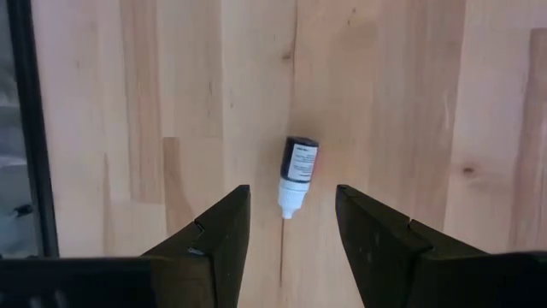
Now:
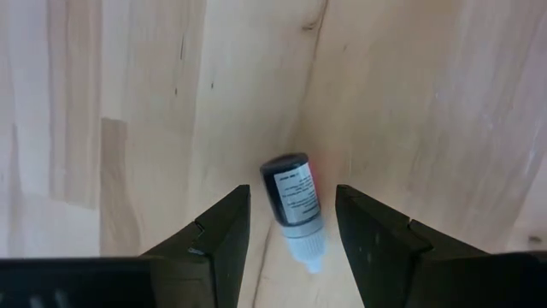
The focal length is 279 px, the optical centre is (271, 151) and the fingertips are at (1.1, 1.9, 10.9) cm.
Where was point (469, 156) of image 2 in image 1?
[407, 122]
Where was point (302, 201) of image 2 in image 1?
[302, 168]
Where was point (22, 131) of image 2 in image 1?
[110, 156]
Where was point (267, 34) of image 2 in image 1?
[262, 66]
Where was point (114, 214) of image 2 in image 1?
[175, 205]
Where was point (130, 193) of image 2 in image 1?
[185, 188]
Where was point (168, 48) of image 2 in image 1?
[201, 86]
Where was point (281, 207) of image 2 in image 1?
[288, 165]
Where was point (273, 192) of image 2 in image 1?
[288, 155]
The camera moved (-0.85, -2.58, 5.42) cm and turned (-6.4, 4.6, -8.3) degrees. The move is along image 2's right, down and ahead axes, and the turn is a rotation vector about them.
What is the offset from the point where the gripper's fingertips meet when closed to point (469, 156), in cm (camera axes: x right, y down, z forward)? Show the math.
Match in image 1: (407, 122)
Lens distortion: small
Without the rotation = (407, 122) rotated by (6.4, -4.6, 8.3) degrees = (387, 110)
Disparity in x = 387 - 469 = -82 px
Pixels from centre = 387 - 271 = 116 px
Depth = (focal length × move right - pixels from centre × move ahead) / disparity = (279 × (-0.85) - 116 × 5.42) / (-82) = (-237.15 - 628.72) / (-82) = -865.87 / (-82) = 10.6 cm
Right of the camera = (x - centre x) × depth / focal length = (469 - 271) × 10.6 / 279 = 7.5 cm
Down from the camera = (y - centre y) × depth / focal length = (156 - 151) × 10.6 / 279 = 0.2 cm
Offset = (right, down, depth) - fingertips = (7.5, 0.2, 10.6) - (1.1, 1.9, 10.9) = (6.4, -1.7, -0.3) cm
Would closing now pinch that exact spot? no
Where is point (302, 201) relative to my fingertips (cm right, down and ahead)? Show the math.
Match in image 1: (302, 168)
Lens distortion: small
Without the rotation = (302, 168) rotated by (6.4, -4.6, 8.3) degrees = (279, 140)
Disparity in y = 140 - 201 = -61 px
Pixels from centre = 140 - 151 = -11 px
Depth = (focal length × move down - pixels from centre × move ahead) / disparity = (279 × (-2.58) - (-11) × 5.42) / (-61) = (-719.82 - (-59.62)) / (-61) = -660.2 / (-61) = 10.8 cm
Right of the camera = (x - centre x) × depth / focal length = (302 - 271) × 10.8 / 279 = 1.2 cm
Down from the camera = (y - centre y) × depth / focal length = (201 - 151) × 10.8 / 279 = 1.9 cm
Offset = (right, down, depth) - fingertips = (1.2, 1.9, 10.8) - (1.1, 1.9, 10.9) = (0.1, 0.0, -0.1) cm
Would closing now pinch that exact spot? yes
